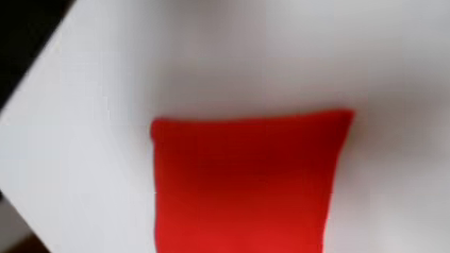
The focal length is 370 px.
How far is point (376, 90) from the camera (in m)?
0.18
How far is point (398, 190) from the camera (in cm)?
19.4
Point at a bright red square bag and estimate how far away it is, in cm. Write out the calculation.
Position in the image: (245, 207)
Edge pixels: (155, 190), (326, 216)
Size in pixels = sqrt((326 - 155)^2 + (216 - 190)^2) = 173 px
Real size ≈ 10.7 cm
Depth = focal length * real size / size in pixels = 370 * 10.7 / 173 = 22.9 cm
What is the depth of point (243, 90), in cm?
20.3
